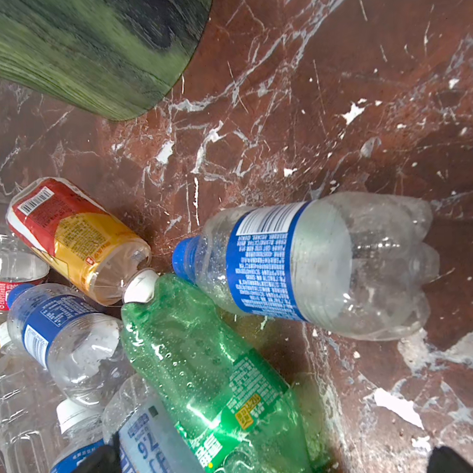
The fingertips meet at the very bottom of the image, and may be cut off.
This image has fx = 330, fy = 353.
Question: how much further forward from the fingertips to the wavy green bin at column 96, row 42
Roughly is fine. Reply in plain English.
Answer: 200 mm along the approach axis.

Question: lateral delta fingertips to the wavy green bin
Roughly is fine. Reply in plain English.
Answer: It comes to 113 mm left.

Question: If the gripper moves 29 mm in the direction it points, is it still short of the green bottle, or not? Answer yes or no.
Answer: yes

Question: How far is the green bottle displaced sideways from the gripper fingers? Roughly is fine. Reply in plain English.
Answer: It's 20 mm left.

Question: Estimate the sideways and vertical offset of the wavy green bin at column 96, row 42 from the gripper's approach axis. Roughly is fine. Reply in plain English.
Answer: Move 113 mm left and 118 mm up.

